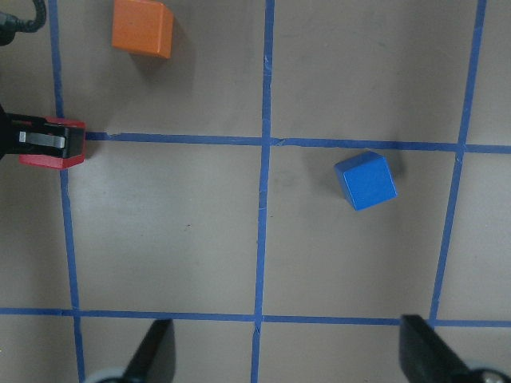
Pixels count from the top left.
After the wrist spins the camera 360 degrees about its viewing axis, where does the blue block seen at [364, 175] appear, right or left?
Answer:
right
If you pan a magnifier downward starting at the photo's top edge, which of the blue block seen at [364, 175] or the orange block seen at [142, 21] does it pass over first?
Answer:
the orange block
If this photo were printed on thin paper and viewed through the back against a light, would the blue block seen at [364, 175] appear to the right or left of the orange block seen at [142, 21]?
Answer:
left
Suppose the image is mirrored top-to-bottom; is the blue block seen at [364, 175] then positioned lower in it than the orange block seen at [142, 21]?
Answer:
no
